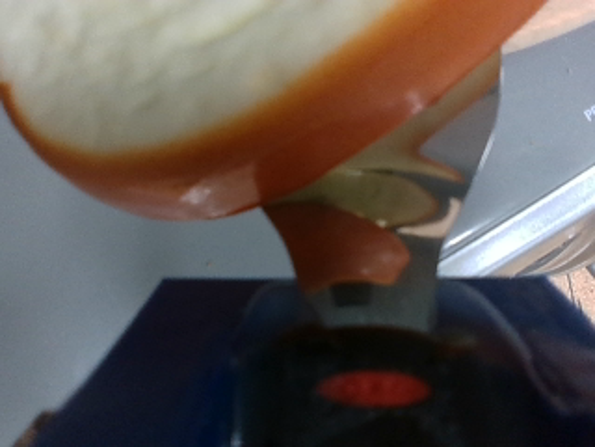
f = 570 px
the camera and the surface at (506, 108) more than 8.4 inches apart? Answer yes or no.
no
Let me know the depth of the surface at (45, 259). I need it in inches. Number only.
5.9
Tell me how far into the scene the surface at (15, 393) sits, measured from the camera. I need it in inches. Number only.
5.9
Is it more than 9 inches from the camera to the surface at (568, 142)? Answer yes or no.
no
